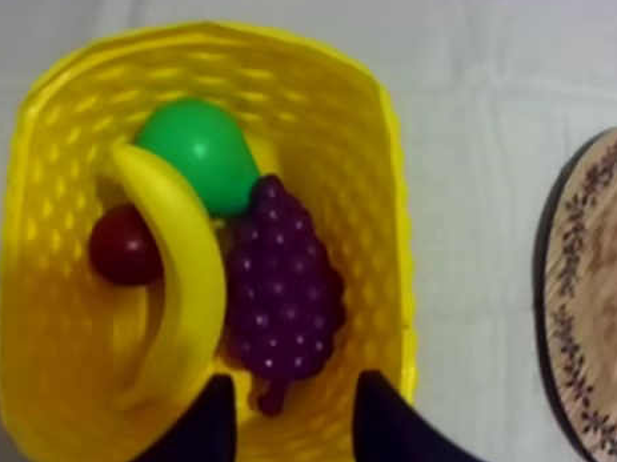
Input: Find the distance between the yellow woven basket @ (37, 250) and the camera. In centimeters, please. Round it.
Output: It's about 24 cm away.
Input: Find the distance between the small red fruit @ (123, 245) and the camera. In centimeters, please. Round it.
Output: It's about 27 cm away.
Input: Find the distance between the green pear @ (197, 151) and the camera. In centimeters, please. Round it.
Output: It's about 27 cm away.
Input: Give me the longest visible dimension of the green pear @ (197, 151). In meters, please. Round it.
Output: Estimated 0.07 m.
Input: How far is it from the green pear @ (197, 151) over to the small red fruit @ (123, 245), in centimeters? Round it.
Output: About 7 cm apart.
